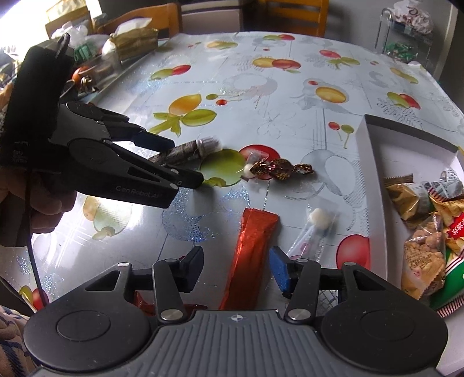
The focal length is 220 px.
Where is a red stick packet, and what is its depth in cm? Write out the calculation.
Pixel: (249, 261)
Edges: (233, 258), (264, 266)
Size in pixels = √((264 − 233)² + (266 − 258)²) = 32 px
True size ≈ 2.7 cm
Distance = focal length × true size ÷ size in pixels = 220 × 2.7 ÷ 32 = 18.6 cm
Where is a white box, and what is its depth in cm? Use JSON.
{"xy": [365, 162], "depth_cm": 21.1}
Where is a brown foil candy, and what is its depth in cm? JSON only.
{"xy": [278, 170], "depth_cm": 21.7}
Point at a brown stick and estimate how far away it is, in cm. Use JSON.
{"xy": [188, 151], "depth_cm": 23.6}
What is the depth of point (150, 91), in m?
0.367
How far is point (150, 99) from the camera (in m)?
0.349
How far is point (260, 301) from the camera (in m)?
0.165
